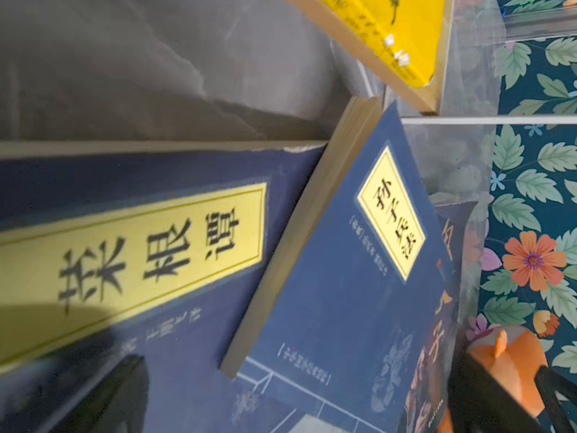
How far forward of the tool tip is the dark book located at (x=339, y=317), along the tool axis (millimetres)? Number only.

71

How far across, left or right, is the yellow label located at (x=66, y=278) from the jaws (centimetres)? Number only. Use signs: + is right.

-5

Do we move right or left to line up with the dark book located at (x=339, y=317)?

right

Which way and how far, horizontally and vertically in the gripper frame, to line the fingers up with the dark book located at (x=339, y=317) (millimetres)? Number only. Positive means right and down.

21, 58

